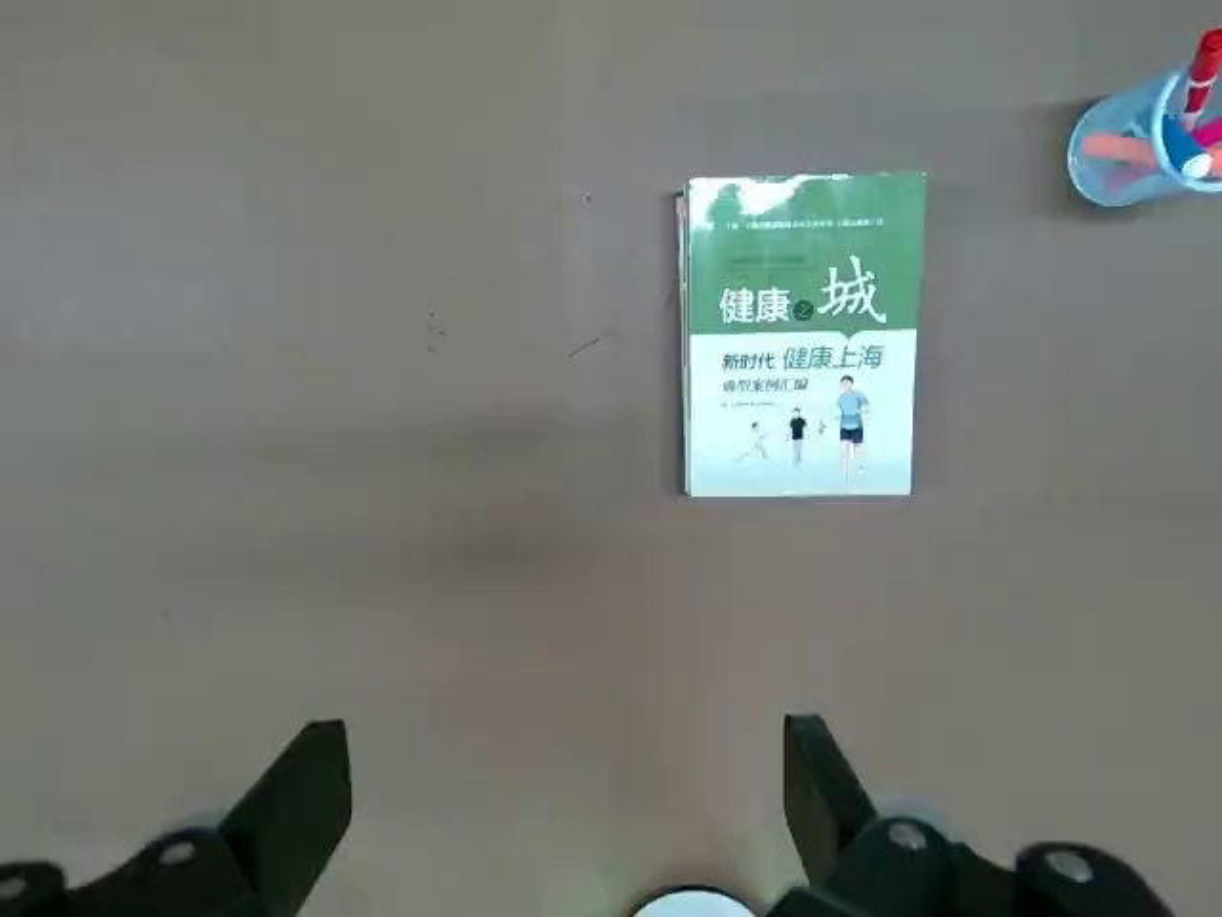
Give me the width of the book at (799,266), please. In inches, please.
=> 7.0 in
